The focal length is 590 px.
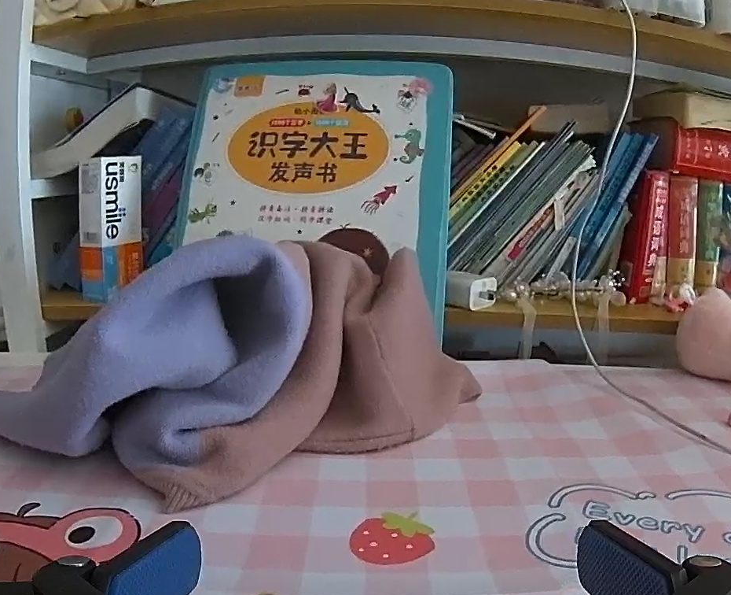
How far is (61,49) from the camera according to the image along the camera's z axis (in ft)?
1.773

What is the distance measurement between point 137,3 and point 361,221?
13.49 inches

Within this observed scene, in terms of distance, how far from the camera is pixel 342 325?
0.375m

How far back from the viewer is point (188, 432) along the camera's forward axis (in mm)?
284

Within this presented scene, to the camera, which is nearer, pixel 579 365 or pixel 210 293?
pixel 210 293

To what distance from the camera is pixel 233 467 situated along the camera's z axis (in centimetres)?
28.0

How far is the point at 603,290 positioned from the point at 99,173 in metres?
0.496

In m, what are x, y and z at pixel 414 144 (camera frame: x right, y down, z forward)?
(0.042, -0.137, 0.511)

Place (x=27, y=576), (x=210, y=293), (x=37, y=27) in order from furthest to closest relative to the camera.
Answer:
1. (x=37, y=27)
2. (x=210, y=293)
3. (x=27, y=576)

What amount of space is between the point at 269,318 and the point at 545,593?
188 millimetres

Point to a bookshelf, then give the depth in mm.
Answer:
[487, 37], 570 mm

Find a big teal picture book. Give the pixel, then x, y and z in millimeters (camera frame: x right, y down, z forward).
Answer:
(320,169), at (-40, -115, 517)

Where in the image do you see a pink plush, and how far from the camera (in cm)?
(729, 350), 44.5 cm

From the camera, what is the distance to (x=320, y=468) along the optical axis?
1.027ft

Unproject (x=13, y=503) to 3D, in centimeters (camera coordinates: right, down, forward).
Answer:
(-19.1, 10.3, 26.0)

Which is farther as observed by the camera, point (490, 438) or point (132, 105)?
point (132, 105)

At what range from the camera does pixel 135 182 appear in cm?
55.7

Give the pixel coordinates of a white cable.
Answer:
(669, 419)

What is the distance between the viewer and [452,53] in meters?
0.591

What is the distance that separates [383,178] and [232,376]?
269 millimetres

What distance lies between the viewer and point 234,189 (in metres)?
0.524
